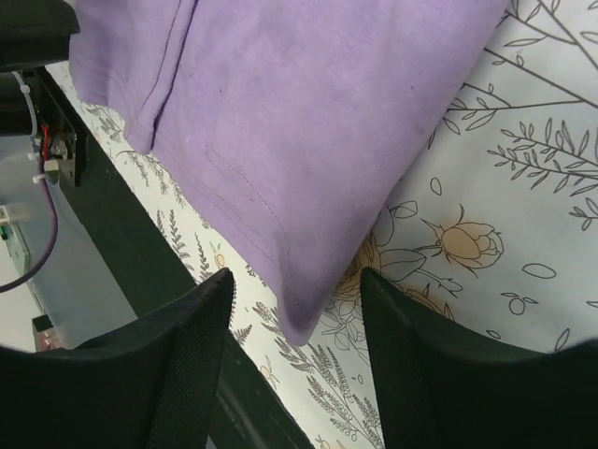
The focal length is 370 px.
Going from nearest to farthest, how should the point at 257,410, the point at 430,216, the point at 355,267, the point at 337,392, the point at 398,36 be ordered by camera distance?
the point at 398,36 → the point at 430,216 → the point at 355,267 → the point at 337,392 → the point at 257,410

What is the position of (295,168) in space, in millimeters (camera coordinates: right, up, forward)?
(-1, 24, 148)

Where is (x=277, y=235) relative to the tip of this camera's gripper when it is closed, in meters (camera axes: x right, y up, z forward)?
(-0.009, 0.016, 0.018)

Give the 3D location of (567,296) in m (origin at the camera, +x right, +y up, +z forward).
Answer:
(0.077, -0.020, 0.105)

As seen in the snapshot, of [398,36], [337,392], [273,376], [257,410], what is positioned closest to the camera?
[398,36]

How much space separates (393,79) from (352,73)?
0.058 feet

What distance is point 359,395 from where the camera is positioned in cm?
17.2

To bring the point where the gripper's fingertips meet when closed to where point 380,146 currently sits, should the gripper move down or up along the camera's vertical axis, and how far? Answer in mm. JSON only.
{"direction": "up", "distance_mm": 45}

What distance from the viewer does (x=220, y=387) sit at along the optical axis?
10.50 inches

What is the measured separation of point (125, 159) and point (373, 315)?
23.8 cm

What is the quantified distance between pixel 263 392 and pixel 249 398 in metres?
0.019

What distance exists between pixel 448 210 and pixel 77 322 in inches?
22.18

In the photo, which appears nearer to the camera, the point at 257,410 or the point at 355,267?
the point at 355,267

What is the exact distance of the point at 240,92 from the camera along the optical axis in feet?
0.534

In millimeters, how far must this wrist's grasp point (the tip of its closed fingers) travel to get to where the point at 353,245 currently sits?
28

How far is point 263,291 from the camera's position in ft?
0.664

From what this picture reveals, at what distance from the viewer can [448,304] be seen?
5.12 inches

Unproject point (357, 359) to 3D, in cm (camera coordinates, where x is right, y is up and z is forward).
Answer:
(2.7, -6.0, 16.7)

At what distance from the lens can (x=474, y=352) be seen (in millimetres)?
67

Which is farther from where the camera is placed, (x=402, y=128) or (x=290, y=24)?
(x=290, y=24)

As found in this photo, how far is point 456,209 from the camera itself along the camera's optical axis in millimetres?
120

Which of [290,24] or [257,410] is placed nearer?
[290,24]

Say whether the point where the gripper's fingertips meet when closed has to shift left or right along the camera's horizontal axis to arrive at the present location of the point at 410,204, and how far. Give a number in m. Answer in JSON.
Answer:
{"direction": "right", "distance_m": 0.041}

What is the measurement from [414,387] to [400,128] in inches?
2.83

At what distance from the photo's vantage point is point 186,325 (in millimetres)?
89

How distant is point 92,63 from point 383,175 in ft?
0.738

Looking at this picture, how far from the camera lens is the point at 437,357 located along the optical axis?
0.065 metres
